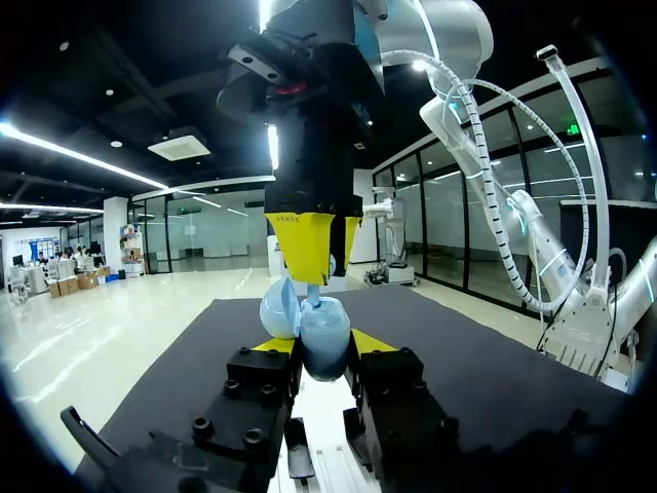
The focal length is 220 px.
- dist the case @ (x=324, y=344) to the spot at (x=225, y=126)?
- 3.56 m.
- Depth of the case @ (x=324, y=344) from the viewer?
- 0.10 m.
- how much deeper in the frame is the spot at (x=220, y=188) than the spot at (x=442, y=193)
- 1.61 m.
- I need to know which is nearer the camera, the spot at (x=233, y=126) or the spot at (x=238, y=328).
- The spot at (x=238, y=328).
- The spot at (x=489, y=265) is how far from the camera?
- 2.28 m.
